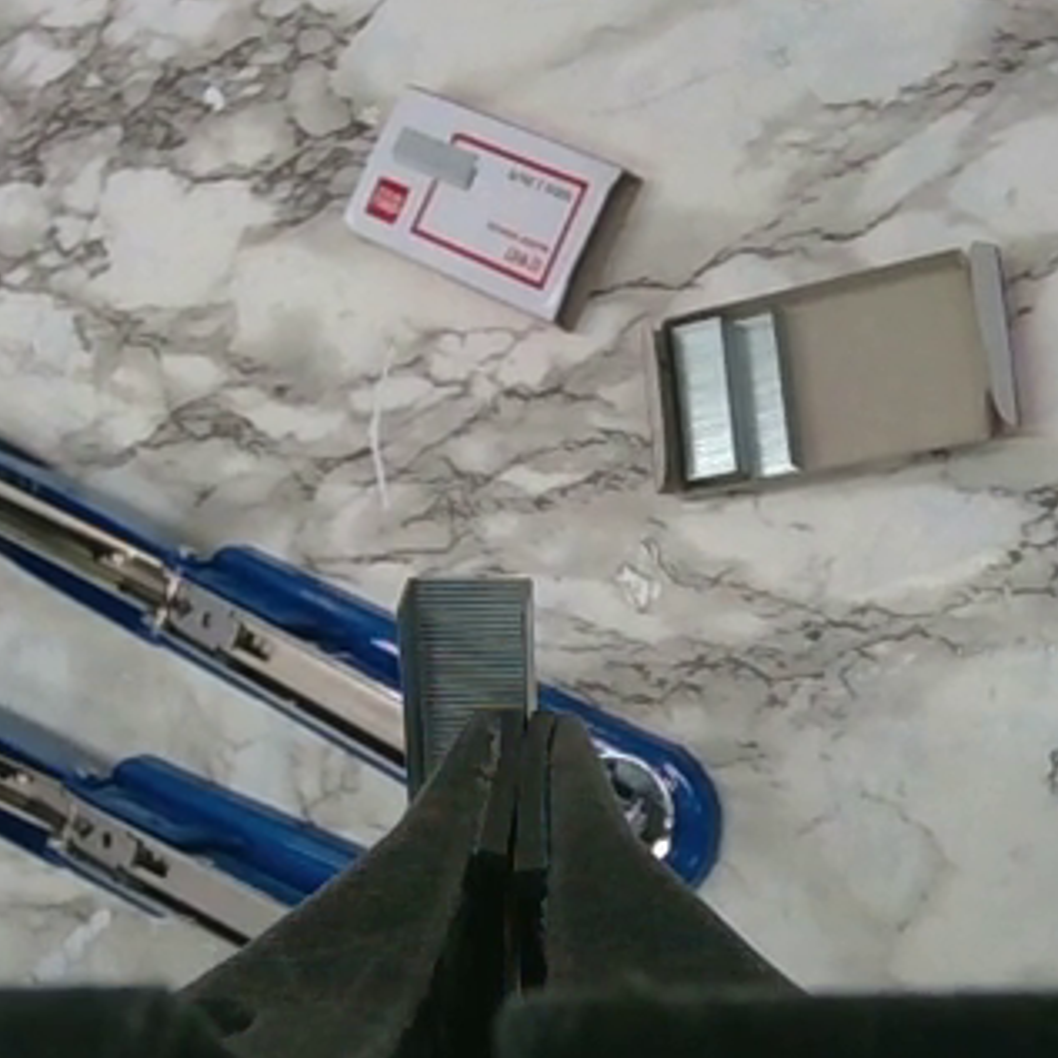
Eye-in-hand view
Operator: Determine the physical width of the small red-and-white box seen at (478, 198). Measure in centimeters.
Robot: Around 3.9 centimeters.
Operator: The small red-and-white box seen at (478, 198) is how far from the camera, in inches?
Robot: Around 13.6 inches.
